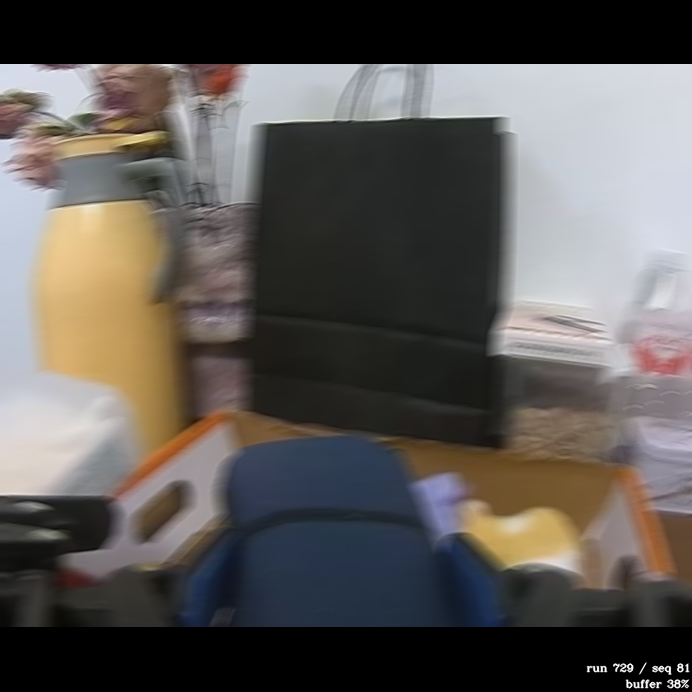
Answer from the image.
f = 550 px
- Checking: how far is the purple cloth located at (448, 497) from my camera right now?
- Somewhere near 0.342 m.
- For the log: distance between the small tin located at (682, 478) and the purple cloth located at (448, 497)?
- Looks like 0.248 m.
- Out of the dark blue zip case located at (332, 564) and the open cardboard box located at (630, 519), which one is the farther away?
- That's the open cardboard box.
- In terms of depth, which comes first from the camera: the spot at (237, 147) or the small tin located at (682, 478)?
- The small tin located at (682, 478) is closer to the camera.
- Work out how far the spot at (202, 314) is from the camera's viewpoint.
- About 0.579 m from the camera.
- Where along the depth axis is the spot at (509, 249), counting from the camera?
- 0.565 m, roughly.
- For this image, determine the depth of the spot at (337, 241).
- The spot at (337, 241) sits about 0.525 m away.
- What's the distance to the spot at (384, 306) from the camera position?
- That's 0.518 m.
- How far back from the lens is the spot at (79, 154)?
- 0.434 m from the camera.
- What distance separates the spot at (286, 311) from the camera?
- Roughly 0.560 m from the viewpoint.
